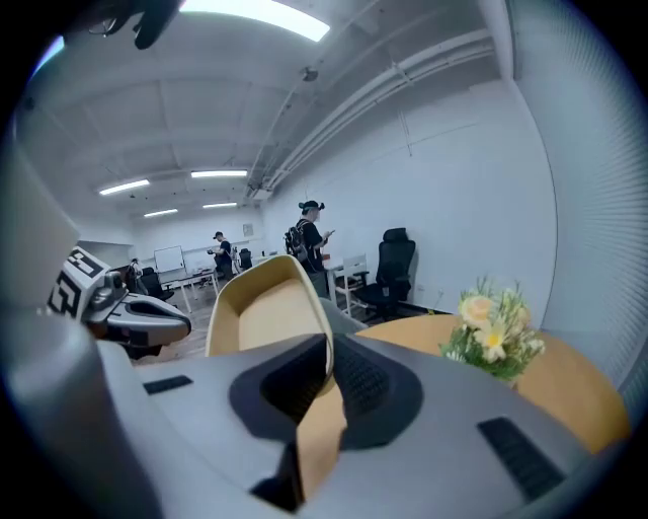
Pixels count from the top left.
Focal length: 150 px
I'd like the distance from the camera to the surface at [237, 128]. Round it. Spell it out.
Two hundred twenty-six centimetres.
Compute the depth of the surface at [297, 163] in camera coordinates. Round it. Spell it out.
Two hundred seventy-nine centimetres.
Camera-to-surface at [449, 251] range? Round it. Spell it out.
One hundred forty-three centimetres.
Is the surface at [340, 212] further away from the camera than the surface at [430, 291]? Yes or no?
Yes.
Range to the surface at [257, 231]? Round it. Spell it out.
Five hundred fifty-two centimetres.
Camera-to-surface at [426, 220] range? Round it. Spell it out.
One hundred fifty-eight centimetres.
